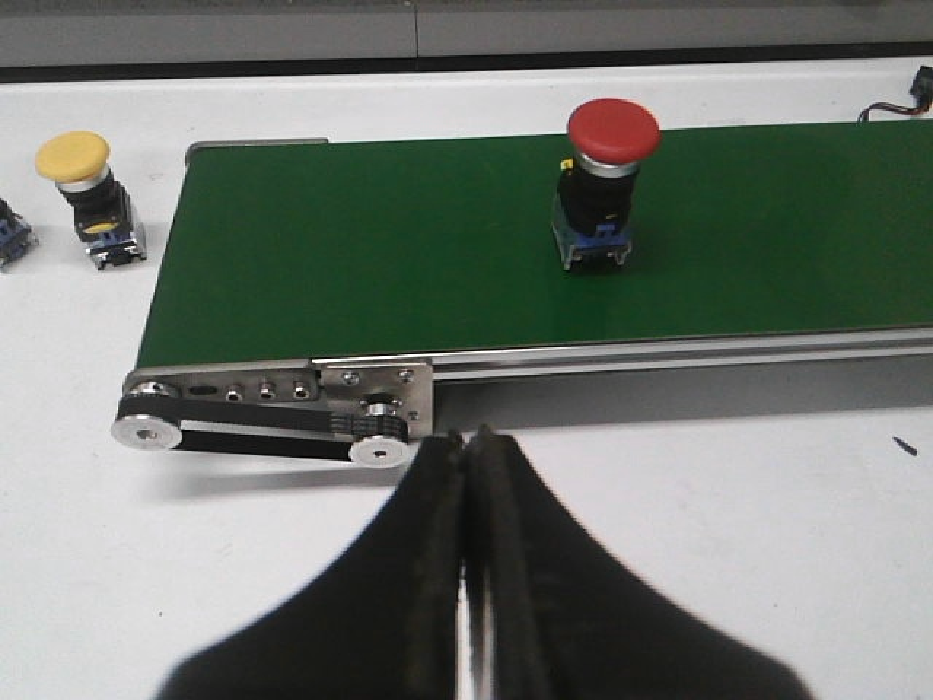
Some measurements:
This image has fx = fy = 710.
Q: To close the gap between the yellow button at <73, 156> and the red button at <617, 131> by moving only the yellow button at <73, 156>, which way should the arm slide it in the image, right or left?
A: right
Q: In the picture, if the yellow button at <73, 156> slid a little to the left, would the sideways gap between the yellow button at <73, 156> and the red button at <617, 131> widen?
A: yes
